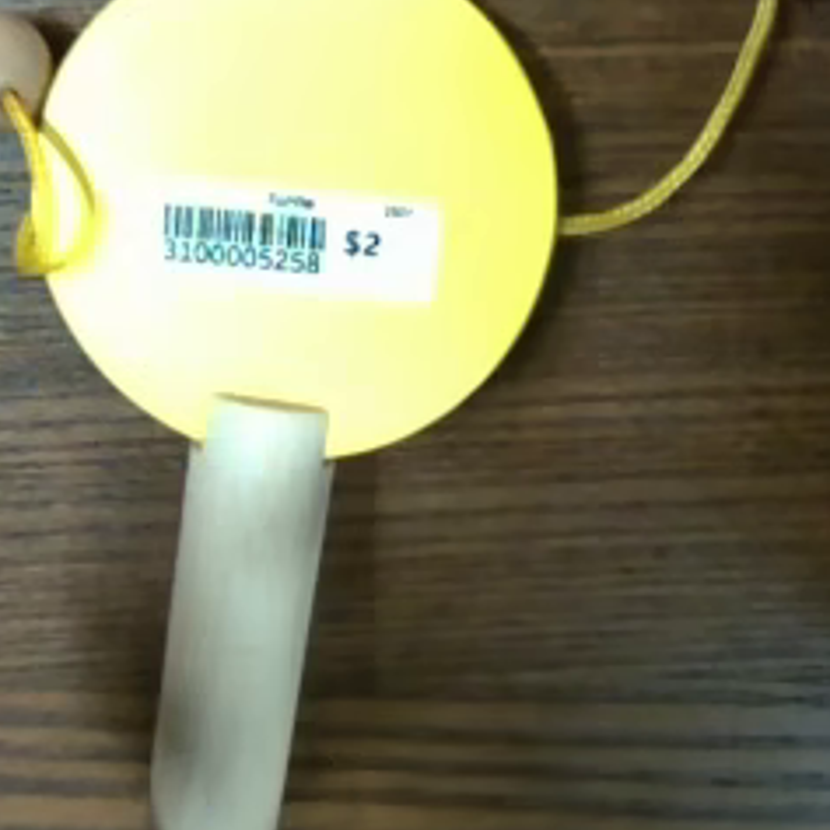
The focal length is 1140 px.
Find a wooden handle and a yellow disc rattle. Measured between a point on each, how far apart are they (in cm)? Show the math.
Wooden handle: pixel (253, 520), depth ≈ 11.3 cm
Yellow disc rattle: pixel (292, 222), depth ≈ 10.8 cm
Offset across the image ≈ 2.9 cm
Depth offset = 11.3 - 10.8 = 0.5 cm
Straight-line distance = √(offset across the image² + depth offset²) = √(2.9² + 0.5²) = 2.9 cm
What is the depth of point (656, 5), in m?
0.112
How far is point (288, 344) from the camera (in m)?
0.112
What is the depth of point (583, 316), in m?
0.122
